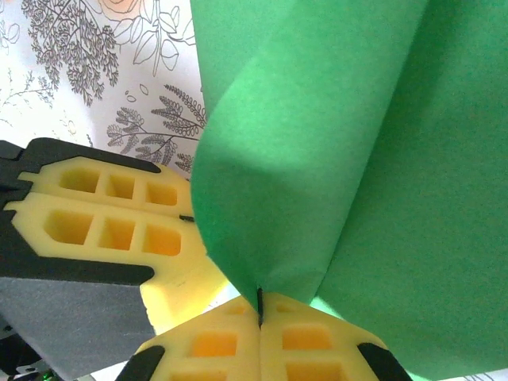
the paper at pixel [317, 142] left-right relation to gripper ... right
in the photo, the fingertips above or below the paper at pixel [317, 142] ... below
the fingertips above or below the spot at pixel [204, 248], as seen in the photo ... below
